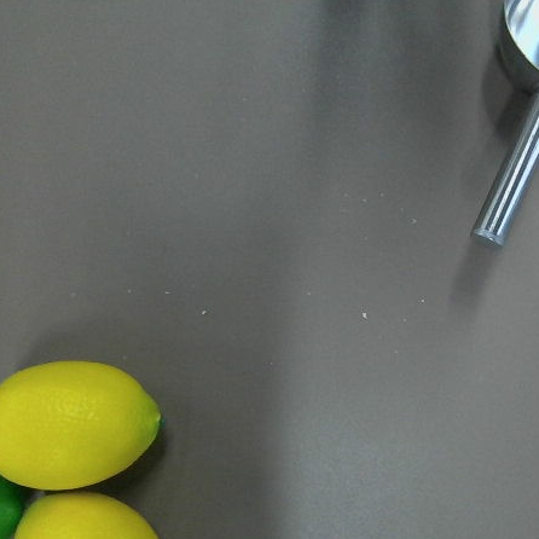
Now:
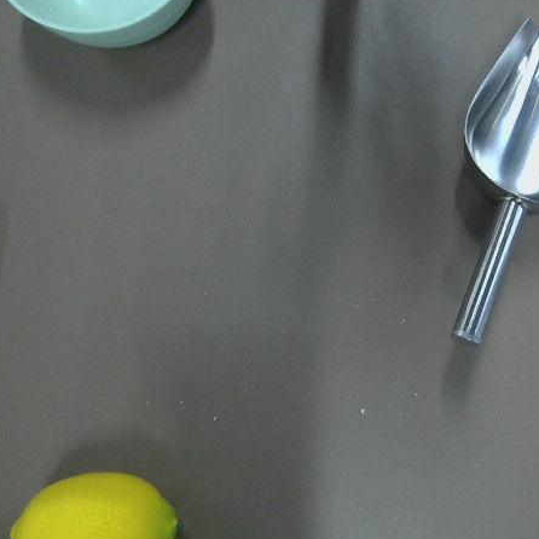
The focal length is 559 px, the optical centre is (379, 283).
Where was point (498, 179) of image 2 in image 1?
[536, 62]
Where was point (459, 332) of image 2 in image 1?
[481, 231]
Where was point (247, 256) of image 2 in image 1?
[244, 136]
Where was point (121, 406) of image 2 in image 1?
[100, 293]
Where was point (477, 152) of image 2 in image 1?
[515, 28]
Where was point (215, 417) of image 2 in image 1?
[204, 311]
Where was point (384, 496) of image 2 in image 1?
[382, 404]
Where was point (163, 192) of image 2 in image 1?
[151, 54]
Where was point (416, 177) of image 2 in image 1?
[440, 58]
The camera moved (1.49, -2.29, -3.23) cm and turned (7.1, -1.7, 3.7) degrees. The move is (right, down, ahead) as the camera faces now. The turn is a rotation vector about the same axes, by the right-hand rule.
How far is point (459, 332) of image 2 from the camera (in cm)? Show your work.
Same point in image 1: (481, 231)
Lens distortion: small
Corrected for the turn = (481, 231) rotated by (-7.1, 1.7, -3.7) degrees = (496, 293)
Parallax in y = 293 − 332 = -39 px
Pixels from centre = 293 − 283 = 10 px
Depth = (focal length × move down − pixels from centre × move ahead) ÷ parallax = (559 × (-2.29) − 10 × (-3.23)) ÷ (-39) = (-1280.11 − (-32.3)) ÷ (-39) = -1247.81 ÷ (-39) = 32.0 cm
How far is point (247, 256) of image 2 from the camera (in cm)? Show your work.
Same point in image 1: (244, 136)
Lens distortion: small
Corrected for the turn = (244, 136) rotated by (-7.1, 1.7, -3.7) degrees = (258, 217)
Parallax in y = 217 − 256 = -39 px
Pixels from centre = 217 − 283 = -66 px
Depth = (focal length × move down − pixels from centre × move ahead) ÷ parallax = (559 × (-2.29) − (-66) × (-3.23)) ÷ (-39) = (-1280.11 − 213.18) ÷ (-39) = -1493.29 ÷ (-39) = 38.3 cm
